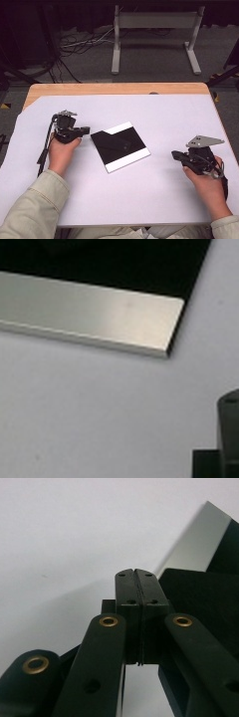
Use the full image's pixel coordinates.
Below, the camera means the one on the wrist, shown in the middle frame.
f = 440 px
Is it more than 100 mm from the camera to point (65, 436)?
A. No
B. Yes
B
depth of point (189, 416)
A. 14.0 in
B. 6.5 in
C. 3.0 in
B
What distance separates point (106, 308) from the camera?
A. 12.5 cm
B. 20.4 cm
B
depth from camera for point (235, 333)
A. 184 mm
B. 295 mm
A
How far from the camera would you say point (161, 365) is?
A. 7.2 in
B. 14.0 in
A
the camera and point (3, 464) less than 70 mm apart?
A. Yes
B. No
B
